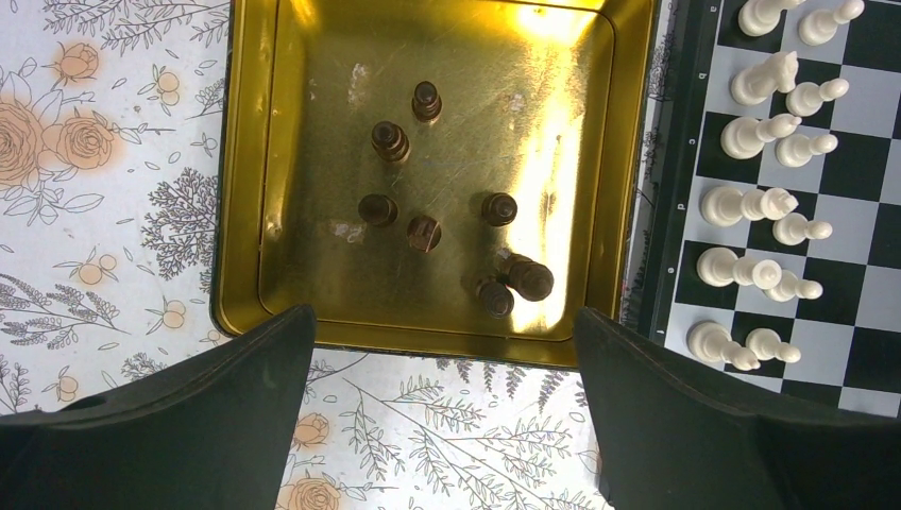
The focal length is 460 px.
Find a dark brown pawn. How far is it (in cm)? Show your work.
Pixel: (376, 207)
Edges: (358, 210), (397, 210)
Apparent size = 397 − 358 = 39 px
Actual size ≈ 1.8 cm
Distance = focal length × actual size ÷ apparent size = 460 × 1.8 ÷ 39 = 21.2 cm
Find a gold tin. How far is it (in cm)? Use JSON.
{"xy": [533, 68], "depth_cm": 22.8}
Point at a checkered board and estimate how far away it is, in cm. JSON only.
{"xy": [843, 326], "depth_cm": 22.9}
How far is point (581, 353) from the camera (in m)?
0.140
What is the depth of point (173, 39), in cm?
22.6
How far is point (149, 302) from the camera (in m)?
0.235
